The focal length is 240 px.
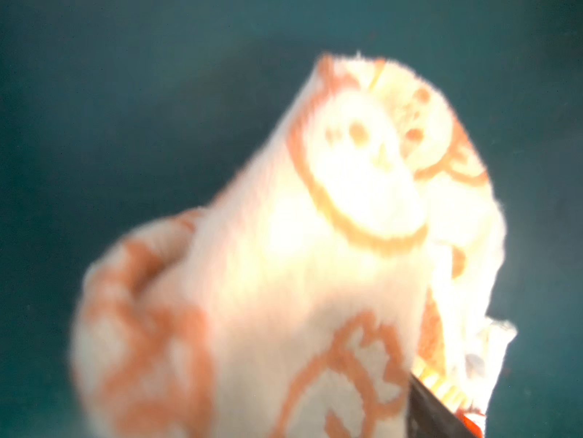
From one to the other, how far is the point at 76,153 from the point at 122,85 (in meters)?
0.03

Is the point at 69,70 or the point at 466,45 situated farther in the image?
the point at 466,45

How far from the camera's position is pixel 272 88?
0.366 ft

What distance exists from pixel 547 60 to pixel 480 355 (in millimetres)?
152

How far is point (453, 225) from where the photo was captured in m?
0.10

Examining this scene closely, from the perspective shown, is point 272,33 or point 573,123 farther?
point 573,123

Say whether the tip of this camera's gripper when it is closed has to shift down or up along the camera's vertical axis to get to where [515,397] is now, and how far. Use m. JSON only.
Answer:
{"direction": "down", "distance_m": 0.044}

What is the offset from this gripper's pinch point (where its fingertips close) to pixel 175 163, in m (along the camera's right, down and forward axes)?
(-0.047, -0.080, 0.015)

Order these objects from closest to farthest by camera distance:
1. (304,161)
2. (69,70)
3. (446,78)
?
(304,161) < (69,70) < (446,78)

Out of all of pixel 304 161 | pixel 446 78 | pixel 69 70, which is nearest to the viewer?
pixel 304 161

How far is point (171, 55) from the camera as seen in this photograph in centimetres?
10.4

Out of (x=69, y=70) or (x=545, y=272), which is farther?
(x=545, y=272)

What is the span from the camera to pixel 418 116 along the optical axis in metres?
0.10

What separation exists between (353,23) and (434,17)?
42 millimetres

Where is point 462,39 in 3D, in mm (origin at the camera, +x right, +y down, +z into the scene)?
(83, -82, 129)

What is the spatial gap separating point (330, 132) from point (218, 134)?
6.2 centimetres

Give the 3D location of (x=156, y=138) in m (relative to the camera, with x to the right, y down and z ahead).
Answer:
(-0.056, -0.031, 0.103)

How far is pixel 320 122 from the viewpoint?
6.5cm

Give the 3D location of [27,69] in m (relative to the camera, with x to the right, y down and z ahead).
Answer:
(-0.099, -0.052, 0.094)

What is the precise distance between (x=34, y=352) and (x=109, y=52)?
0.386 ft

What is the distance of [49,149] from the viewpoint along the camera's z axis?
9.6 centimetres

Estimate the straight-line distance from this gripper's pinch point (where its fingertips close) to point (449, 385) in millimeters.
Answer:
71

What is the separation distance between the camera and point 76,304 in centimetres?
9.8

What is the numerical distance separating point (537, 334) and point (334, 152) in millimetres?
180

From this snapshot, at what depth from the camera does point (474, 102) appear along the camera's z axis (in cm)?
13.1

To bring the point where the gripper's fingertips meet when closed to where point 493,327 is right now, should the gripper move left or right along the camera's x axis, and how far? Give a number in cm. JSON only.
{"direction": "right", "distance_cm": 11.7}

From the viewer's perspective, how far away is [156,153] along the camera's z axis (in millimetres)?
103
